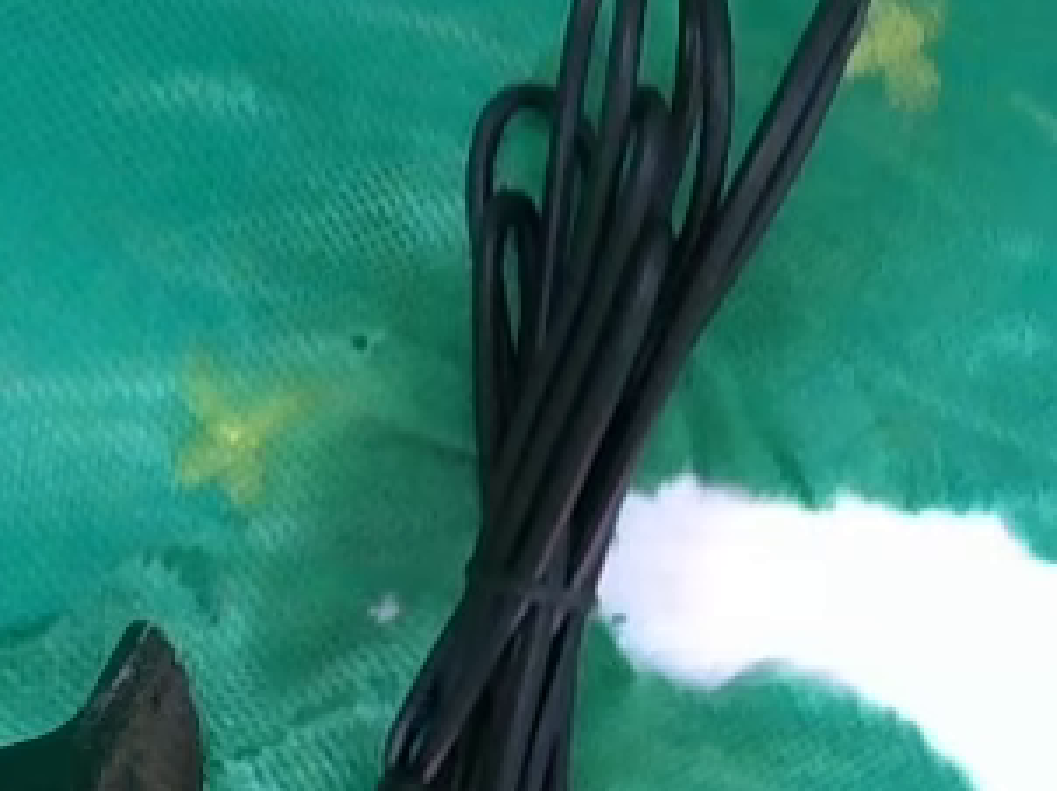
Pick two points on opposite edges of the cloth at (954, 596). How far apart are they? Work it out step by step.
Real size ≈ 2.4 cm
Endpoints: (897, 723), (993, 513)
Size in pixels = √((993 − 897)² + (723 − 513)²) = 231 px
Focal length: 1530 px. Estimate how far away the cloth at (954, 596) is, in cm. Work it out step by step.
Distance = focal length × real size / size in pixels = 1530 × 2.4 / 231 = 15.9 cm
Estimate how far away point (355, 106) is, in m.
0.14
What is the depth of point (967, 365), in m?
0.16
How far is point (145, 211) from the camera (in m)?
0.14
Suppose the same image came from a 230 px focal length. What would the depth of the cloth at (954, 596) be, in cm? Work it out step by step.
Distance = focal length × real size / size in pixels = 230 × 2.4 / 231 = 2.4 cm
